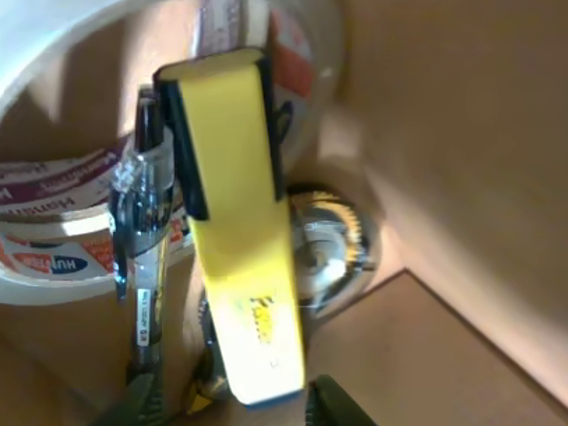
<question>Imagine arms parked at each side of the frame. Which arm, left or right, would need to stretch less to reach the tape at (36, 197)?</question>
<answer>left</answer>
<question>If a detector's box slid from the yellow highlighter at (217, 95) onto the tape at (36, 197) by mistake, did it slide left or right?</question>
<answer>left</answer>
